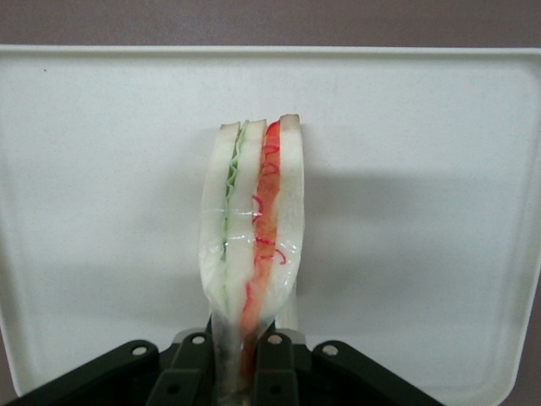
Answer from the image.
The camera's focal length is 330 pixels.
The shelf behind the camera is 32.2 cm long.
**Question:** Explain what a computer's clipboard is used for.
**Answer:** It temporarily stores copied or cut data so that it can be pasted elsewhere.

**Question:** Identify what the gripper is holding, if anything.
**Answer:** A sandwich in clear wrapping

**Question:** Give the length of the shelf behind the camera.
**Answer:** 32.2 cm

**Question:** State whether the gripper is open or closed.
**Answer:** The gripper is closed around an item.

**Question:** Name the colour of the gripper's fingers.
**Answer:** Black

**Question:** Between the sandwich at (253, 238) and the surface at (283, 65), how much farther out is the latter? Roughly is fine.
**Answer:** 7 centimetres

